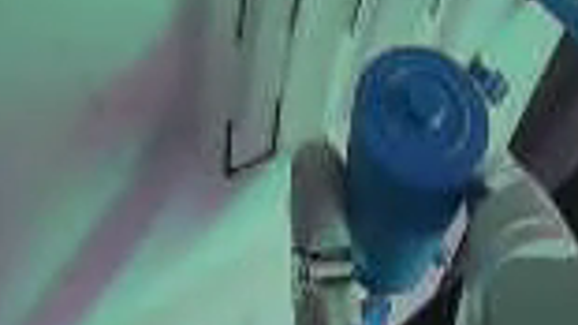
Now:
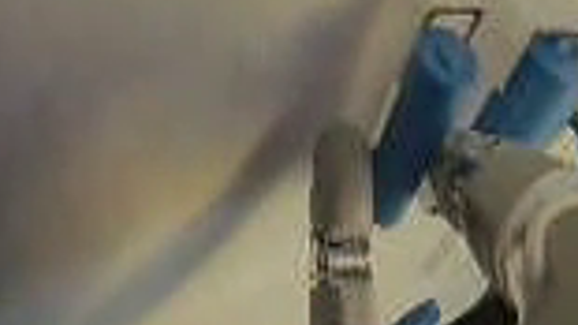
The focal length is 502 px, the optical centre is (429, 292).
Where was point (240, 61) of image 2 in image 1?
[88, 54]
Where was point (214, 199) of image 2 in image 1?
[97, 197]
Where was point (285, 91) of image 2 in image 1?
[140, 76]
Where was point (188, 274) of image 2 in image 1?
[91, 279]
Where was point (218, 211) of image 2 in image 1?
[104, 208]
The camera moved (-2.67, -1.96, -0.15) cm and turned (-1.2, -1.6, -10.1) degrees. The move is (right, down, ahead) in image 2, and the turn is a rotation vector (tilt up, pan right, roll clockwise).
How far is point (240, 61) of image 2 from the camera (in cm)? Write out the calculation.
In image 1: (88, 54)
Lens distortion: too large to triangulate
Depth: about 9.7 cm
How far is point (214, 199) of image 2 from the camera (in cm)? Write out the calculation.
In image 1: (97, 197)
Lens distortion: too large to triangulate
Depth: about 12.3 cm
